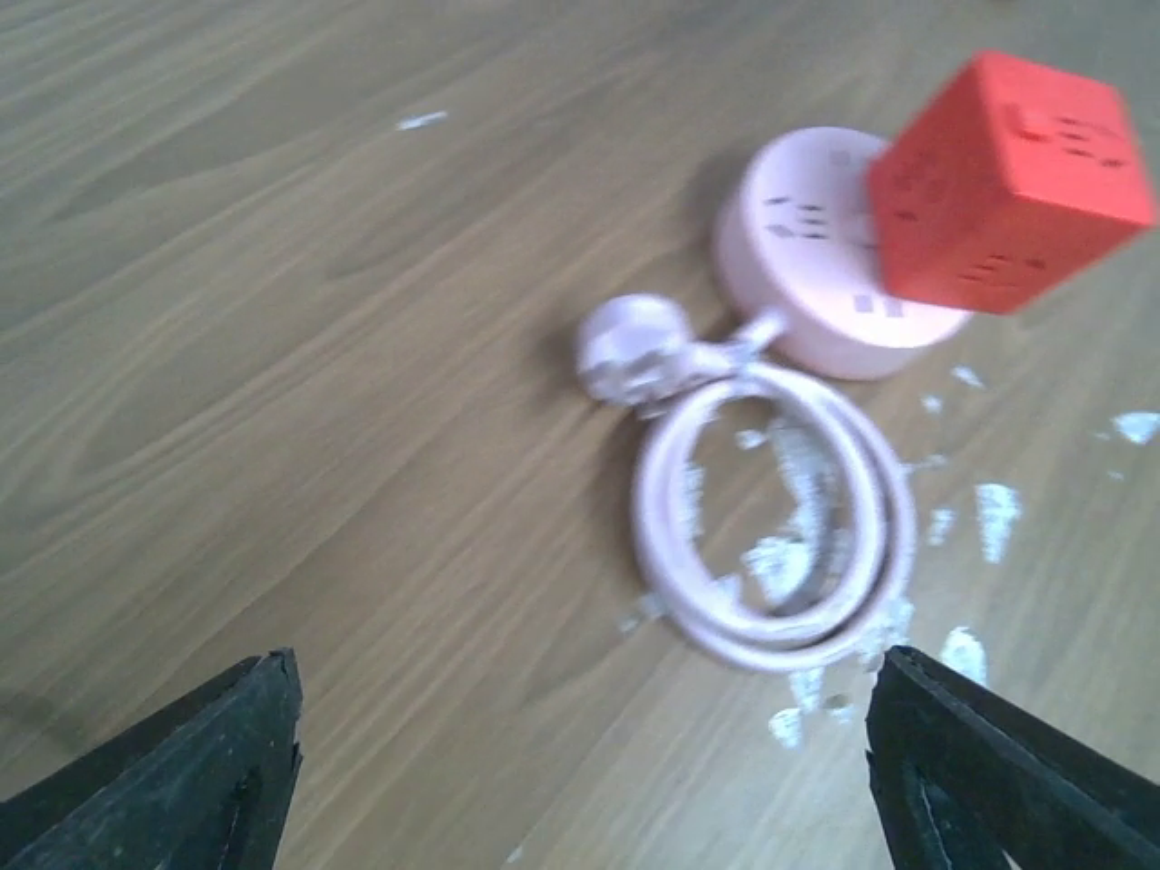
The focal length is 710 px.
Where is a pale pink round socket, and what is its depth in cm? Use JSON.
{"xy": [794, 249], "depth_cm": 26.0}
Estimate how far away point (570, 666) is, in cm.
21.8
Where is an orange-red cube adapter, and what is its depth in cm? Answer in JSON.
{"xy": [1017, 180], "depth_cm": 20.9}
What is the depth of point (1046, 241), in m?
0.227
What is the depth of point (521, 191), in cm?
27.5
